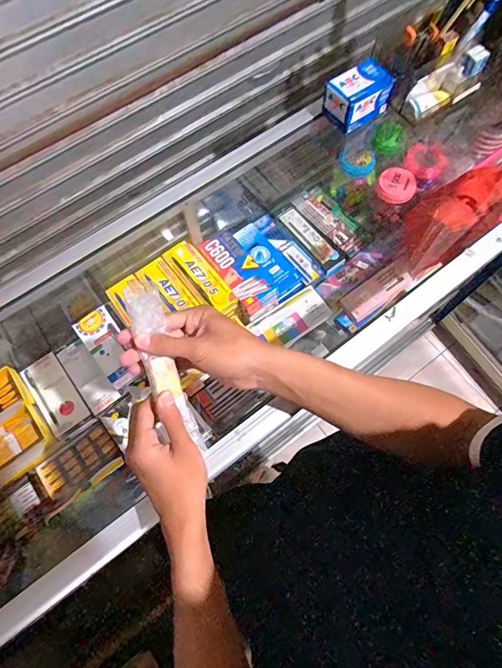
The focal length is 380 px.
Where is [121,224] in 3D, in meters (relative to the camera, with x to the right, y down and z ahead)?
(-0.299, -0.255, 0.869)

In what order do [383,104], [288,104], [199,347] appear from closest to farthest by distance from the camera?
[199,347] → [383,104] → [288,104]

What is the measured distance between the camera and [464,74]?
0.561m

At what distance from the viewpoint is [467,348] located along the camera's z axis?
1.409m

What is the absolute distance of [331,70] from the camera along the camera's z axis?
1005mm

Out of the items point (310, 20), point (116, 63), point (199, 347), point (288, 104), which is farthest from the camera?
point (288, 104)

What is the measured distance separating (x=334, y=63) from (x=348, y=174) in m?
0.465

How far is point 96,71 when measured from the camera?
70.1cm

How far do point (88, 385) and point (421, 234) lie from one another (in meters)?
0.666

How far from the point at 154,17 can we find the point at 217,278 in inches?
19.47

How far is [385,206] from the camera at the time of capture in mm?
728

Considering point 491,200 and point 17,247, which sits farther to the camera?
point 17,247

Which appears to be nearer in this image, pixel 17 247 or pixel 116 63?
pixel 116 63

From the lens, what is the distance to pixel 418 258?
73.3 centimetres

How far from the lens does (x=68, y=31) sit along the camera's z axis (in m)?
0.629

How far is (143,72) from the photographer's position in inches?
29.48

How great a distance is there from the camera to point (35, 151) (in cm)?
73.3

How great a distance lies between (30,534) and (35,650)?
0.278 metres

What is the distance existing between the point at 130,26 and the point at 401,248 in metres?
0.643

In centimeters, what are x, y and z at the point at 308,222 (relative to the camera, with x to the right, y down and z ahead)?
(11.8, -22.8, 76.2)

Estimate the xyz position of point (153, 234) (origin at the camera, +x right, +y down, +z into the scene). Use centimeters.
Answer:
(-17.7, -18.1, 68.4)

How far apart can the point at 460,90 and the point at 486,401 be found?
120.0cm

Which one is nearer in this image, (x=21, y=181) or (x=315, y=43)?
(x=21, y=181)
